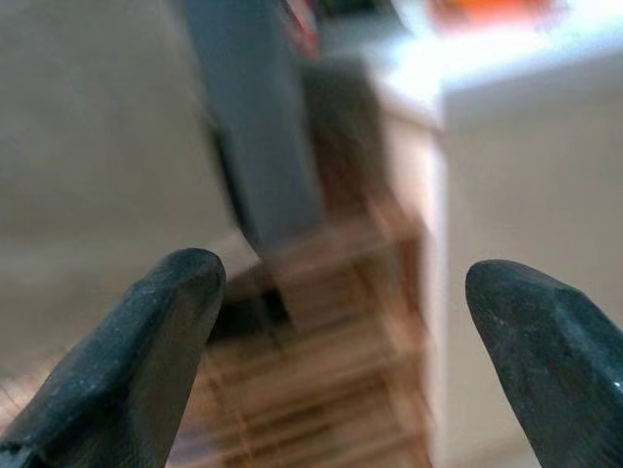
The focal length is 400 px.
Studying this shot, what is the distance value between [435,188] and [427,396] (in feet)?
1.502

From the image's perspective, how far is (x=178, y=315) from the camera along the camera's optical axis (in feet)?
0.238

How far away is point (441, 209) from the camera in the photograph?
35.5 centimetres

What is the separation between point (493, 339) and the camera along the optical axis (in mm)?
88

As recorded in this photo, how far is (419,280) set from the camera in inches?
17.56

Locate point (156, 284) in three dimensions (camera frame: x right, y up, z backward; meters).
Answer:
(-0.029, -0.009, -0.075)

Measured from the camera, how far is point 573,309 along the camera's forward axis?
6.8 cm

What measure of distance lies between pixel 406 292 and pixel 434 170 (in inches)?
8.24

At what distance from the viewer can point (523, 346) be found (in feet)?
0.251

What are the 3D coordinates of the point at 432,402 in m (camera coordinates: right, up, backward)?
(0.200, -0.278, -0.655)

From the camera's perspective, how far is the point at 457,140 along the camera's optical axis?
301 millimetres

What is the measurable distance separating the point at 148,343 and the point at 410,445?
929mm

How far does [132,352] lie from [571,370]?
6.8cm

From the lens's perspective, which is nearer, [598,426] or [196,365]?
[598,426]

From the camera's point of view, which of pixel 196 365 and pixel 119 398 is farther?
pixel 196 365

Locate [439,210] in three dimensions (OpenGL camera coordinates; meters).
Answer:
(0.114, 0.021, -0.355)

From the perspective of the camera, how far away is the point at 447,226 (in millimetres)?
349

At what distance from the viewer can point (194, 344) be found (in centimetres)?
8.2

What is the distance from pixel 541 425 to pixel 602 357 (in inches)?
0.85

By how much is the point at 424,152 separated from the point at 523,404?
0.284 meters
